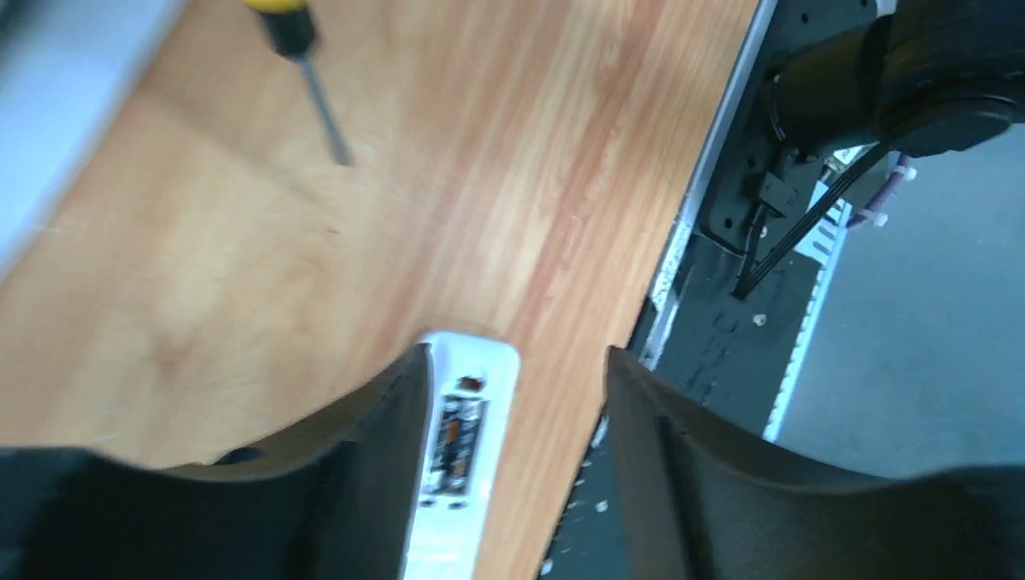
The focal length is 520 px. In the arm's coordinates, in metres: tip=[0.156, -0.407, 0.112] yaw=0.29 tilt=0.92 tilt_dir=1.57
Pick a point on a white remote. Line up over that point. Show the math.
White remote: pixel (475, 363)
Where the gripper would land: (436, 325)
Offset right in the image ≈ 0.014 m
Offset up in the image ≈ -0.016 m
Image right, in the arm's axes = (cos(yaw), sin(yaw)) = (cos(0.29), sin(0.29)) = (0.958, 0.286)
Image up, in the arm's axes = (-sin(yaw), cos(yaw)) = (-0.286, 0.958)
Move = offset right * image right + offset up * image up = 0.014 * (0.958, 0.286) + (-0.016) * (-0.286, 0.958) = (0.018, -0.011) m
Goal = tip + move = (0.156, -0.407) + (0.018, -0.011) = (0.174, -0.418) m
Length of the move = sqrt(0.018^2 + (-0.011)^2) = 0.021 m
Lined up already (within 0.02 m)? 0.021 >= 0.02, so no
